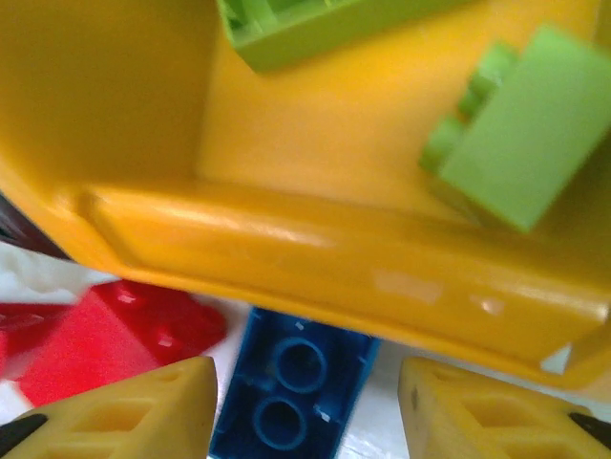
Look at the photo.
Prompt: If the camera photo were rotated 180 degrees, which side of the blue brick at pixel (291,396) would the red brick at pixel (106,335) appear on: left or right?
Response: Right.

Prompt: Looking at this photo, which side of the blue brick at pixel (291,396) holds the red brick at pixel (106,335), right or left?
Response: Left.

